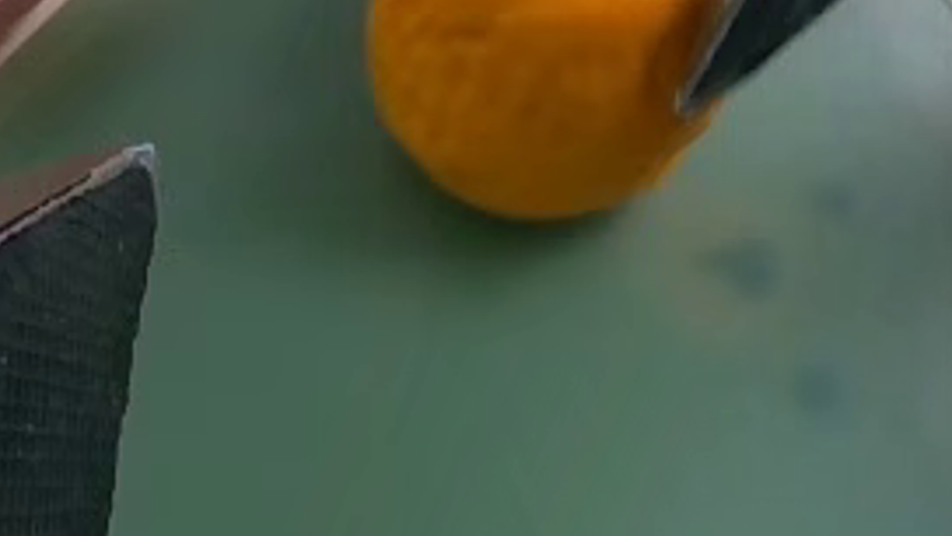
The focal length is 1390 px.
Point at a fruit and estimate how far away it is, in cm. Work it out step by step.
Location: (544, 8)
Endpoints: (369, 16), (691, 61)
Size in pixels = √((691 - 369)² + (61 - 16)²) = 325 px
Real size ≈ 5.8 cm
Depth = focal length × real size / size in pixels = 1390 × 5.8 / 325 = 24.8 cm
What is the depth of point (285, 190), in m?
0.265
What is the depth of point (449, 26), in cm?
23.6
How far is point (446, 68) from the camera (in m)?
0.239
